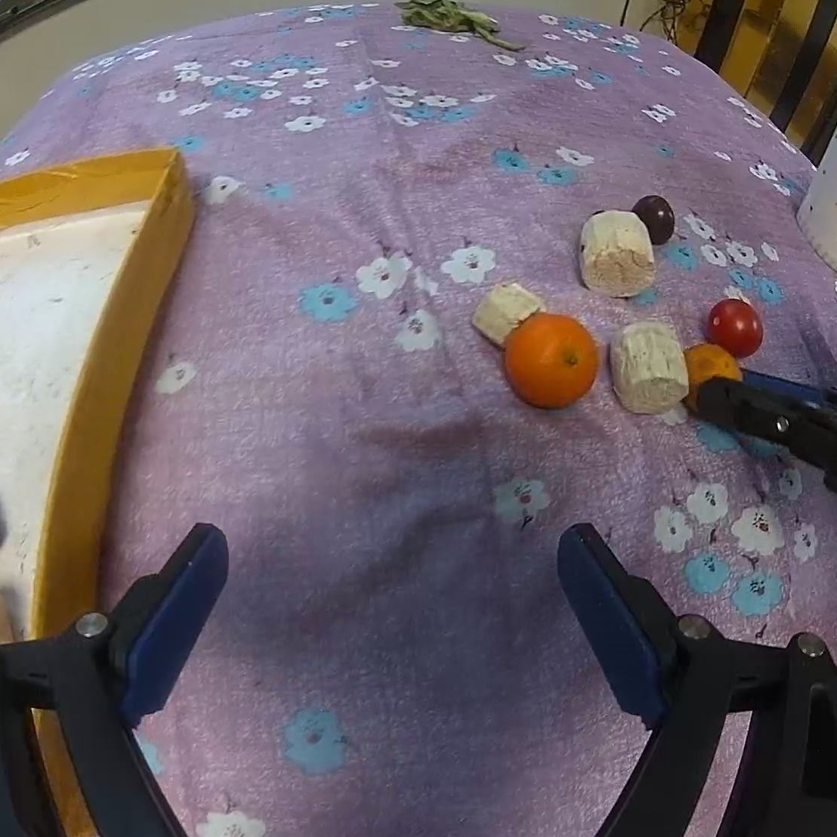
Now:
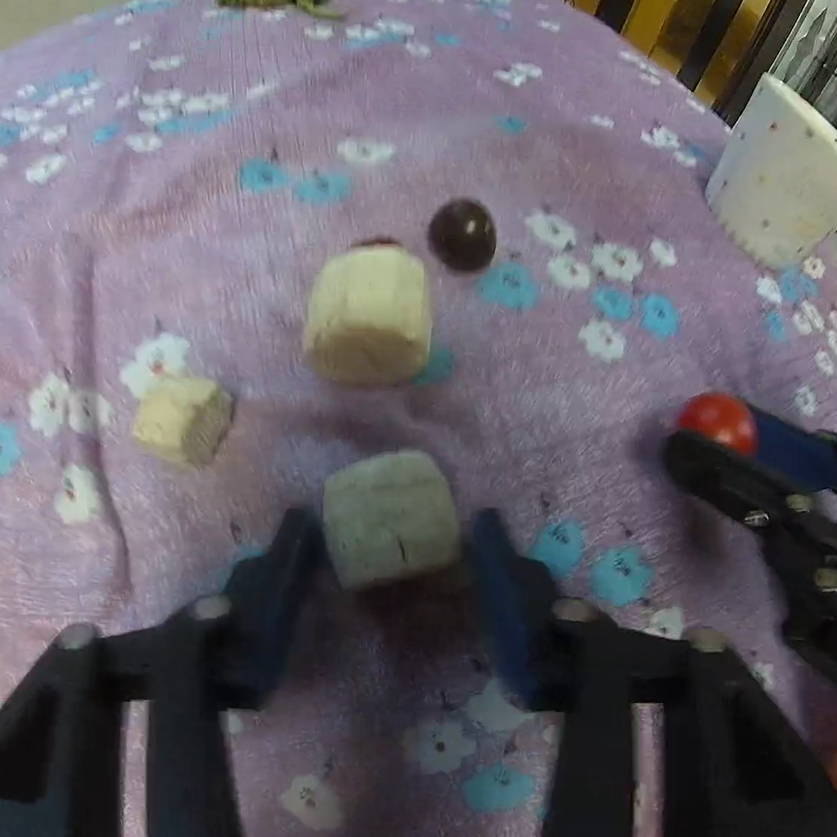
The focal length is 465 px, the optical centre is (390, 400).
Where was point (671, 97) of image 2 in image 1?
[769, 139]
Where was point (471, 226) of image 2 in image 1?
[661, 213]
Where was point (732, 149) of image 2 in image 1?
[816, 182]
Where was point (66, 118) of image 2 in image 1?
[304, 90]
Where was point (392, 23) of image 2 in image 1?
[558, 59]
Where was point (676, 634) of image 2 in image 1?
[797, 488]
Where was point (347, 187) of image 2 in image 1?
[573, 178]
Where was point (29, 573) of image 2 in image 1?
[364, 390]
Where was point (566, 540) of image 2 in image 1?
hidden
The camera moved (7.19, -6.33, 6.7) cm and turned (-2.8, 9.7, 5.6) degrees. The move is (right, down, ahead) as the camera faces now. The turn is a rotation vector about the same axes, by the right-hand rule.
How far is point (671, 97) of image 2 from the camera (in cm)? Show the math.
Same point in image 1: (769, 139)
Lens distortion: too large to triangulate
Depth by eye ≈ 30.5 cm
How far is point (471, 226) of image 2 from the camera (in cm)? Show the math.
Same point in image 1: (661, 213)
Lens distortion: too large to triangulate
Depth by eye ≈ 15.6 cm
